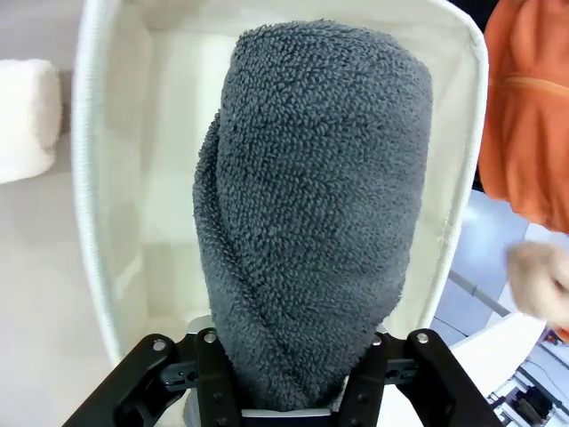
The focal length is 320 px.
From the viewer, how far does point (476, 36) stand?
0.502 feet

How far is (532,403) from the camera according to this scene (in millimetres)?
2486

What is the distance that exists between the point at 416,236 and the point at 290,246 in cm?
17.8

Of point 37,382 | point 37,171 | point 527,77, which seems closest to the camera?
point 37,171

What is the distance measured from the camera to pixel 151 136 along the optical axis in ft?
0.707

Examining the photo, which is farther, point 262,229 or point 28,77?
point 28,77

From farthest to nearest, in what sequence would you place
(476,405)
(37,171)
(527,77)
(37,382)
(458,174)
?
(527,77) → (37,382) → (458,174) → (37,171) → (476,405)

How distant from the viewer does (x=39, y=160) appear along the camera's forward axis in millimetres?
147

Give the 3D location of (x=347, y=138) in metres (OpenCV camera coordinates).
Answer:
(0.016, -0.021, 0.080)

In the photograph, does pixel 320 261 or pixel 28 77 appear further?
pixel 28 77

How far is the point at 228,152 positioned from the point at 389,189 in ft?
0.153

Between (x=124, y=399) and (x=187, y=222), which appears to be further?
(x=187, y=222)

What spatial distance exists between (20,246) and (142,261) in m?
0.108

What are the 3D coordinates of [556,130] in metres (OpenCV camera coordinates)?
(0.341, -0.113, 0.292)

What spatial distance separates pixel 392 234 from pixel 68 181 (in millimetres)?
223

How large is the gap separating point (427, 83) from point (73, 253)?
261 mm

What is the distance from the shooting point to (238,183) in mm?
87

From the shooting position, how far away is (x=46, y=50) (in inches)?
6.27

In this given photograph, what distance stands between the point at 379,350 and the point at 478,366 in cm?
92.8

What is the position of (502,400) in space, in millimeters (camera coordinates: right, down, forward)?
(2527, 2102, 2716)

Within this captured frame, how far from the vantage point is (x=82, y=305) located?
0.237m

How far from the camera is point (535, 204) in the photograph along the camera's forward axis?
365mm

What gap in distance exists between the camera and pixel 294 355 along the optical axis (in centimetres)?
9.2
